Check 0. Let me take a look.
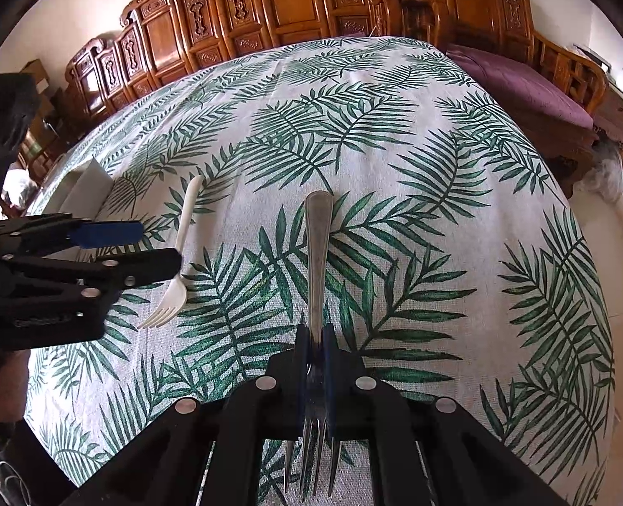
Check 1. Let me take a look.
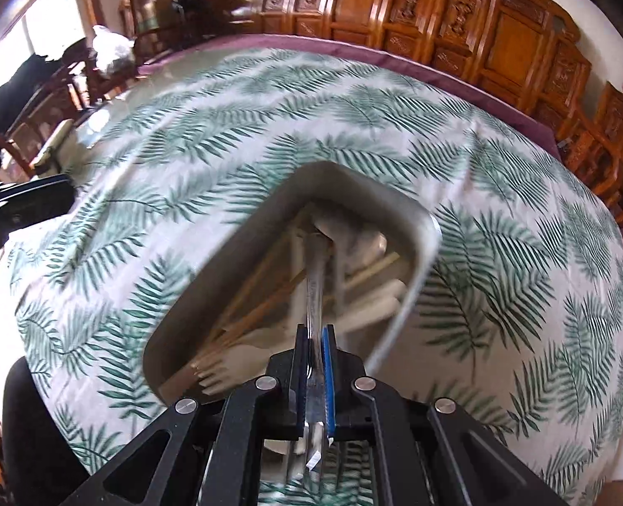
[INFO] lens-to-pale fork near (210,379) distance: 6 inches
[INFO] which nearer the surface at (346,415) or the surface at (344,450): the surface at (346,415)
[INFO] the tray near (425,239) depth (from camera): 7 inches
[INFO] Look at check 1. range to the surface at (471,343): 7 inches
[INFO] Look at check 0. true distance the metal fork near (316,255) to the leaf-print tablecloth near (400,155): 4 inches
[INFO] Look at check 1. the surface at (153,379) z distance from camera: 5 inches
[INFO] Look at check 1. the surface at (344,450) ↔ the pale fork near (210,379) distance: 4 inches
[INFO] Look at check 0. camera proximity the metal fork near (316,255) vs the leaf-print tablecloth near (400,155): the metal fork
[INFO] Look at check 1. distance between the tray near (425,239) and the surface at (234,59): 25 inches
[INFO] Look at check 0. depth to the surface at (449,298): 5 inches
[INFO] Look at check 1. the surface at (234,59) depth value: 19 inches
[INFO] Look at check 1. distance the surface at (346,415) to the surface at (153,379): 5 inches
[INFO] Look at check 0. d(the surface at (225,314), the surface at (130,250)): 5 inches
